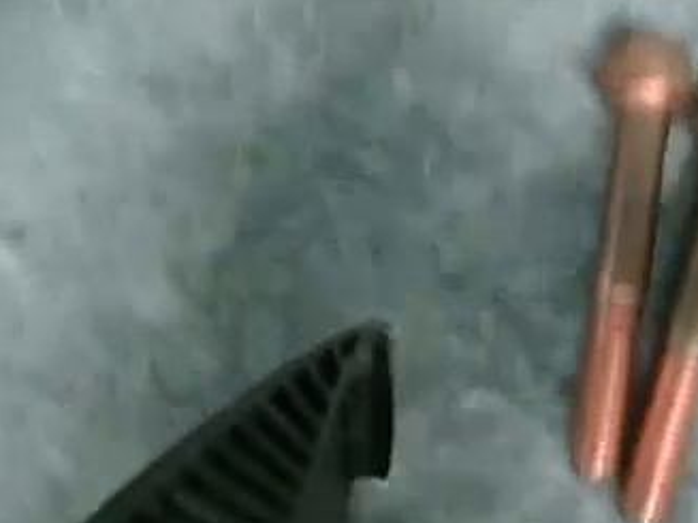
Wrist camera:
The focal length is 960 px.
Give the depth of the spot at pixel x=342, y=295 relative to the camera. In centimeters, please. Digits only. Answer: 18.2
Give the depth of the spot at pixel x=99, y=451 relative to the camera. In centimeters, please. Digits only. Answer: 18.5
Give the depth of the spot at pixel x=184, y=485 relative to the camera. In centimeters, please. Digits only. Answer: 9.9
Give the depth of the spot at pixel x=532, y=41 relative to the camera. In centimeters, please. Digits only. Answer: 18.6
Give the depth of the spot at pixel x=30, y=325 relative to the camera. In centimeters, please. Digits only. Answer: 19.4
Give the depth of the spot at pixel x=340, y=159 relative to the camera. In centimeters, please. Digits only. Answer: 18.9
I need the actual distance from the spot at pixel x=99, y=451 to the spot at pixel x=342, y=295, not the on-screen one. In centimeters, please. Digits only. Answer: 5.1
